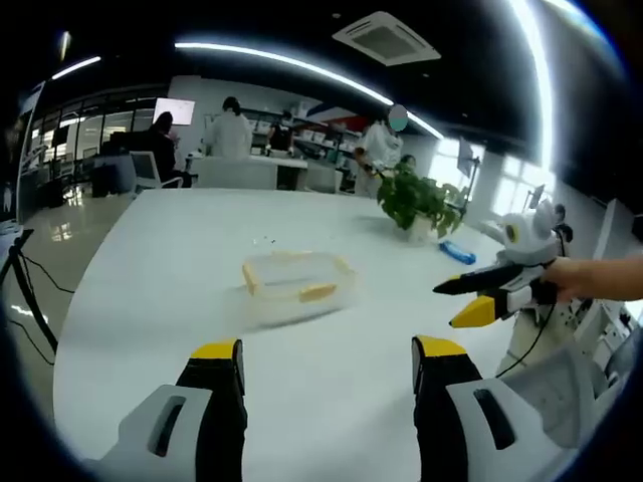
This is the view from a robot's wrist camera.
Operator: What is the distance between the camera and the spot at 270,343?
A: 27.1 centimeters
B: 15.4 centimeters
Robot: A
Operator: Distance of the spot at 171,235 from the lens?
A: 67.3 centimeters
B: 45.5 centimeters
Robot: B
Operator: Straight-line distance, the spot at 440,324 to the spot at 291,172?
A: 653.5 centimeters
B: 319.1 centimeters
Robot: B
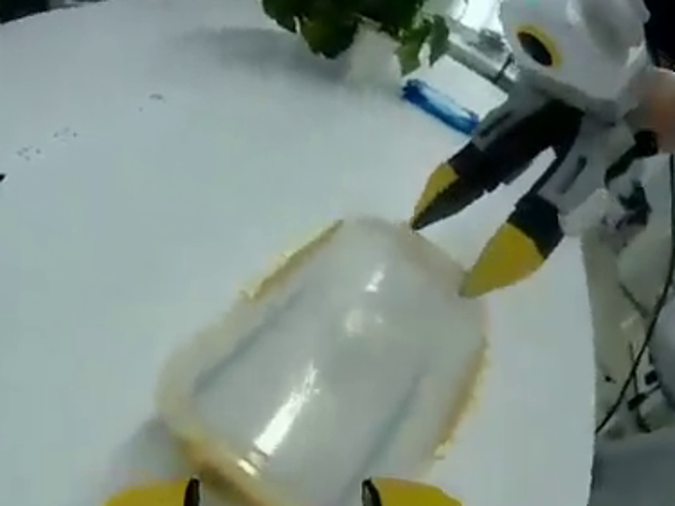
Operator: What is the distance between the camera and the spot at 155,168?
A: 29.7 centimeters
B: 13.5 centimeters
C: 65.1 centimeters
Robot: A
Operator: Distance of the spot at 161,33 from the lens?
A: 56.0 centimeters
B: 106.1 centimeters
C: 29.6 centimeters
D: 15.6 centimeters
Robot: A
Operator: Straight-line distance, the spot at 571,276 to the spot at 155,168?
A: 28.9 centimeters
B: 55.5 centimeters
C: 106.7 centimeters
D: 205.1 centimeters
Robot: B
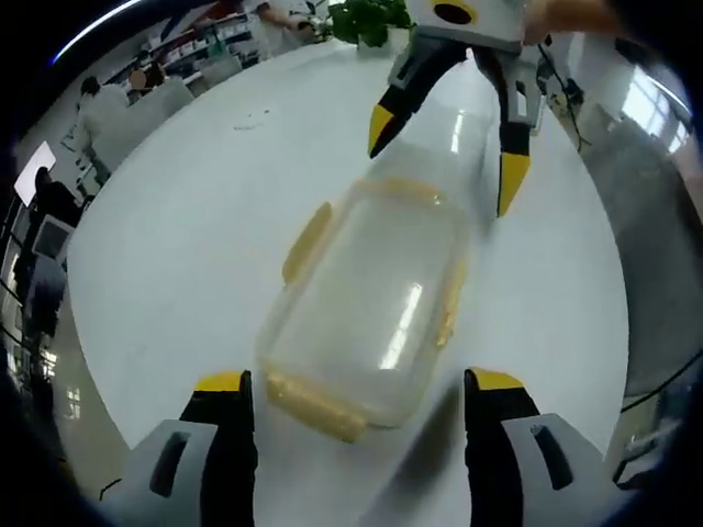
Operator: What is the distance between the camera and the spot at 309,459?
A: 10.6 centimeters
B: 5.7 centimeters
Robot: A
Operator: Distance of the spot at 379,416 from the lens?
A: 11.9 centimeters
B: 21.8 centimeters
C: 6.6 centimeters
Robot: A
Operator: Straight-line distance, the spot at 379,416 to the spot at 237,108?
A: 95.7 centimeters
B: 57.0 centimeters
Robot: B
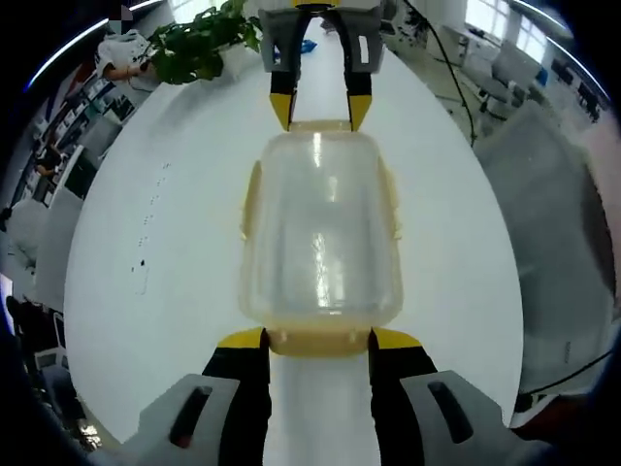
Operator: What is the distance between the camera and the spot at 357,73?
A: 23.1 centimeters
B: 39.8 centimeters
C: 13.4 centimeters
Robot: C
Operator: Distance of the spot at 329,401 from the lens?
A: 48.3 centimeters
B: 28.3 centimeters
C: 9.7 centimeters
D: 16.6 centimeters
Robot: D
Operator: Straight-line distance, the spot at 377,129 to the spot at 304,261?
A: 9.0 centimeters
B: 12.7 centimeters
C: 25.2 centimeters
D: 17.9 centimeters
Robot: C
